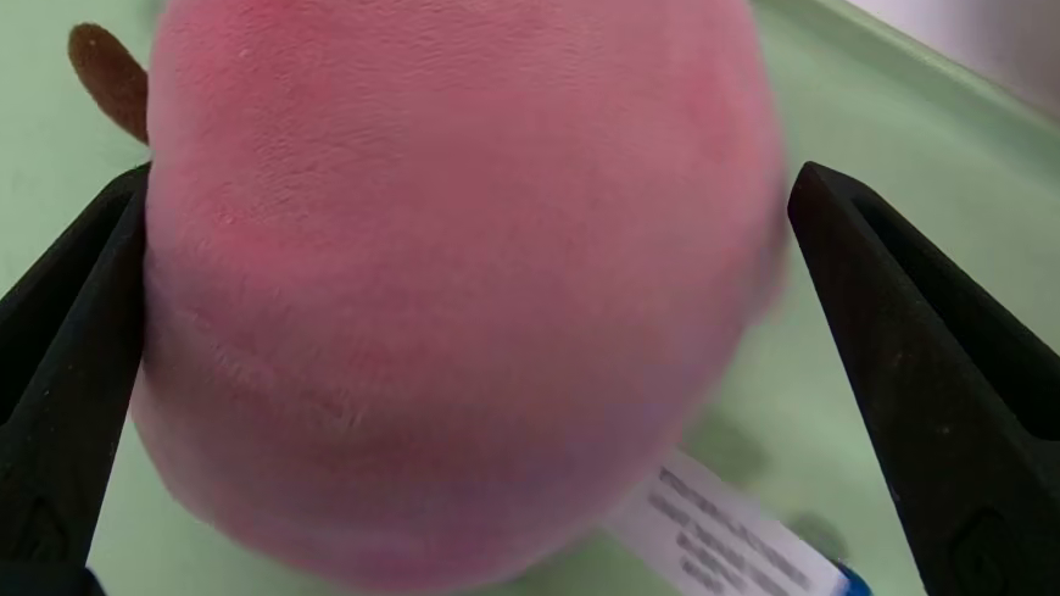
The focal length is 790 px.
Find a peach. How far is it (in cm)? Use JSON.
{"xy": [457, 195], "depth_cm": 9.2}
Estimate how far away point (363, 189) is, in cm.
9.2
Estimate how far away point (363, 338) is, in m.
0.091
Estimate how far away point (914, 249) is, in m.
0.095
